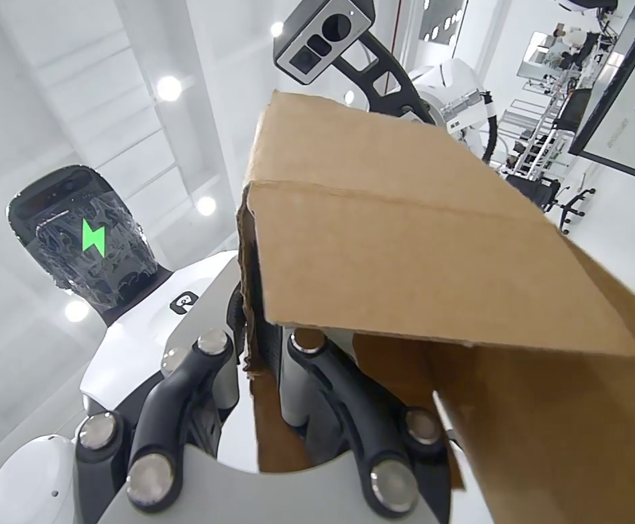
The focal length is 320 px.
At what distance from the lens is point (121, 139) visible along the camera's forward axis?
9.481 ft

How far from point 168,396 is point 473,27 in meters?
6.82

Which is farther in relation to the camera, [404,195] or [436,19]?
[436,19]

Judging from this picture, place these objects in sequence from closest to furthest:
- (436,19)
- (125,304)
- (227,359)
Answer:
1. (227,359)
2. (125,304)
3. (436,19)

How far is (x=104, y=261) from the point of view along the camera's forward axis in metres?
0.44

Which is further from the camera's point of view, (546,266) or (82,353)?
(82,353)

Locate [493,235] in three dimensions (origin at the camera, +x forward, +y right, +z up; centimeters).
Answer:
(9.8, 5.1, 0.8)

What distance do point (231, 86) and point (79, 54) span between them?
1.67 metres

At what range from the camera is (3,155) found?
7.163 ft

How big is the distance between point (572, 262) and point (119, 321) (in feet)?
1.52

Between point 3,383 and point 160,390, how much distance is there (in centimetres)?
419.5

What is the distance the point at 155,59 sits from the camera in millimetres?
2991

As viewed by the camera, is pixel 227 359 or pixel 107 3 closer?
pixel 227 359

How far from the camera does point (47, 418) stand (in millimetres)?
3197

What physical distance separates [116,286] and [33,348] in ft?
11.68

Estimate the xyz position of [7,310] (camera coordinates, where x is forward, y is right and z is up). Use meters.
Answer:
(2.538, -2.805, -0.448)

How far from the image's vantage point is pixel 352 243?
0.08 m

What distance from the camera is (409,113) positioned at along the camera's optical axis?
0.858ft

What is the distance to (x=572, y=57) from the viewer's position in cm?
420.7

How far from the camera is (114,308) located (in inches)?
18.08

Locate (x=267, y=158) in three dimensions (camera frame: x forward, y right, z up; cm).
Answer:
(9.7, -1.6, 3.1)

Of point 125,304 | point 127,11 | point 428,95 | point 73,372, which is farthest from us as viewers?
point 73,372

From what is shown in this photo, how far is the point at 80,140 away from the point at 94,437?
11.358 ft
